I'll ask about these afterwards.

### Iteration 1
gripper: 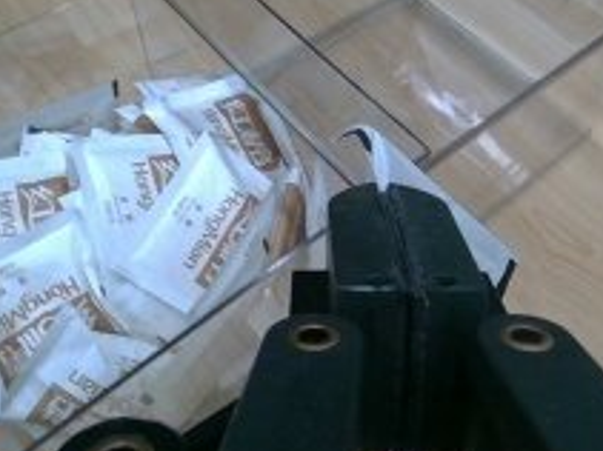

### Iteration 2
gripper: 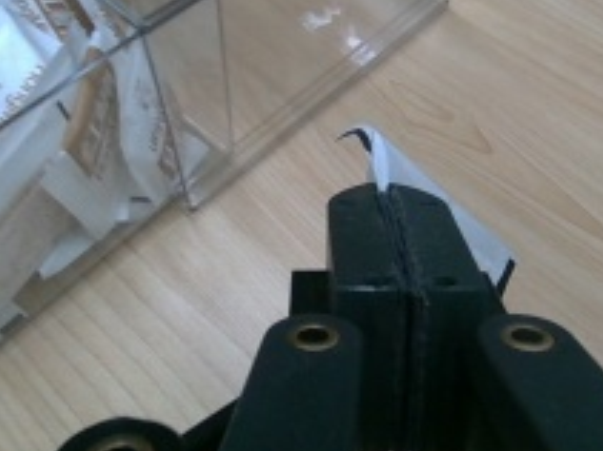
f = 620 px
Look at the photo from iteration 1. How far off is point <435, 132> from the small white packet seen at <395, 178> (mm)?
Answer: around 230 mm
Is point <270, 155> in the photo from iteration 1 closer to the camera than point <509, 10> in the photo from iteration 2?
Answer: yes
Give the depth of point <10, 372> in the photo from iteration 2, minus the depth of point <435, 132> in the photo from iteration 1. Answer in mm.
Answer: -103 mm
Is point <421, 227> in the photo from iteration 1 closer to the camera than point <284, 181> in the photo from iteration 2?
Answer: yes
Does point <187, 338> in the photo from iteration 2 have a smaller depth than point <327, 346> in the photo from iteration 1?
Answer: no
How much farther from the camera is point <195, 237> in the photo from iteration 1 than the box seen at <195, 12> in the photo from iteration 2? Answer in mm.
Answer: 57 mm
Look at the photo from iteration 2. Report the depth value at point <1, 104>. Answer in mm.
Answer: around 228 mm
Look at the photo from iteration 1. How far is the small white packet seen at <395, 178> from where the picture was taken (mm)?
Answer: around 125 mm
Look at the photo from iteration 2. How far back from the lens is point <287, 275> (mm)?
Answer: around 261 mm
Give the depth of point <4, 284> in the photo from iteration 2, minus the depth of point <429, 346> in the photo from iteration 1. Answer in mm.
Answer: 141 mm
